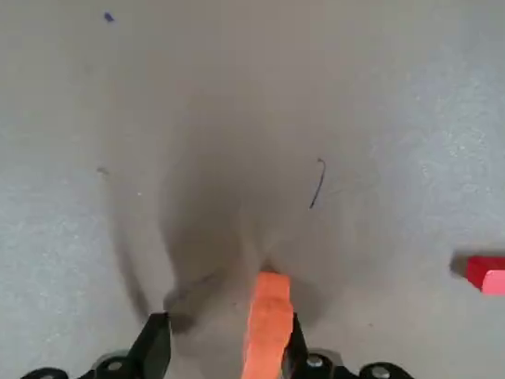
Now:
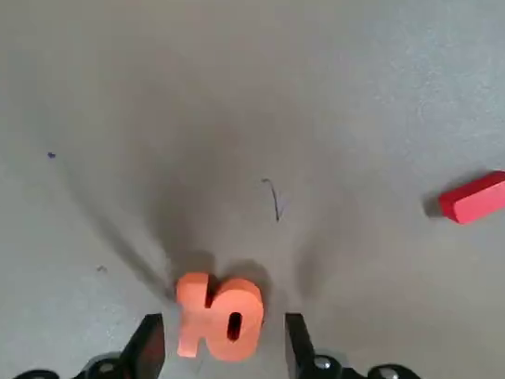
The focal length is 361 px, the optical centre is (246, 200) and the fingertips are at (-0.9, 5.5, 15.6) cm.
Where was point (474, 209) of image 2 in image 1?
[503, 284]
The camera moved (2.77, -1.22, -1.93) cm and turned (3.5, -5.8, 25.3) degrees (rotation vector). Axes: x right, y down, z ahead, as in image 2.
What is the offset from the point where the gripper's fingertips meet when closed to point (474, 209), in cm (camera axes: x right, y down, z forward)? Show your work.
Same point in image 1: (503, 284)
Lens distortion: small
Corrected for the turn = (503, 284) rotated by (-3.5, 5.8, -25.3) degrees = (582, 177)
Disparity in x = 582 − 474 = 108 px
Pixels from centre = 582 − 246 = 336 px
Depth = (focal length × move right − pixels from centre × move ahead) / disparity = (361 × 2.77 − 336 × (-1.93)) / 108 = (999.97 − (-648.48)) / 108 = 1648.45 / 108 = 15.3 cm
Right of the camera = (x − centre x) × depth / focal length = (474 − 246) × 15.3 / 361 = 9.7 cm
Down from the camera = (y − centre y) × depth / focal length = (209 − 200) × 15.3 / 361 = 0.4 cm
Offset = (right, down, depth) − fingertips = (9.7, 0.4, 15.3) − (-0.9, 5.5, 15.6) = (10.6, -5.1, -0.3) cm
Between the fingers? no
